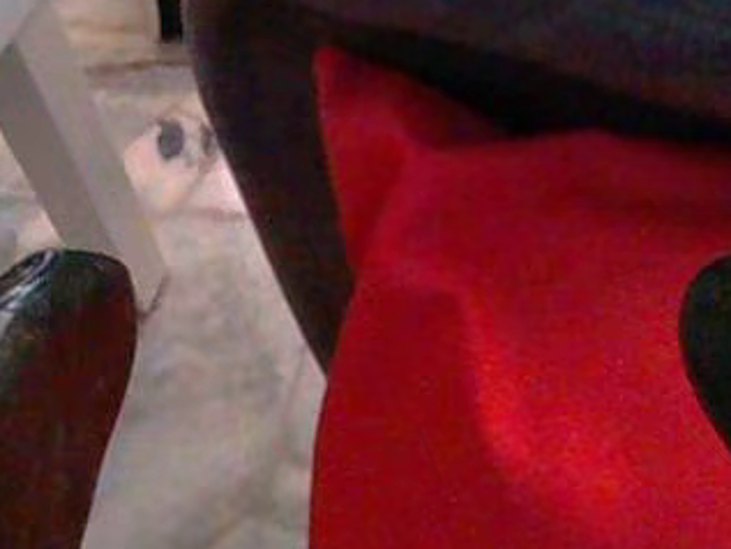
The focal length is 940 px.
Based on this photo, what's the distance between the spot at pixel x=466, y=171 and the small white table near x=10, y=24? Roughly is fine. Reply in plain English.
From the spot at pixel x=466, y=171 to the small white table near x=10, y=24 it is 39 cm.
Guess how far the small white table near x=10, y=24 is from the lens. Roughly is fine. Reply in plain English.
From where the picture was taken, the small white table near x=10, y=24 is about 51 cm away.
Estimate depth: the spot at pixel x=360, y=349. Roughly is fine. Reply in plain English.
The camera sees the spot at pixel x=360, y=349 at a depth of 23 cm.
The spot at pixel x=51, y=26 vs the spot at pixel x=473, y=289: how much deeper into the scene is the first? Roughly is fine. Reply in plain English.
The additional distance from the camera to the spot at pixel x=51, y=26, beyond the spot at pixel x=473, y=289, is 35 cm.
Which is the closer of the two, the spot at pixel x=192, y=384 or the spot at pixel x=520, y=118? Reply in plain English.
Between the spot at pixel x=192, y=384 and the spot at pixel x=520, y=118, the one that comes first in depth is the spot at pixel x=520, y=118.
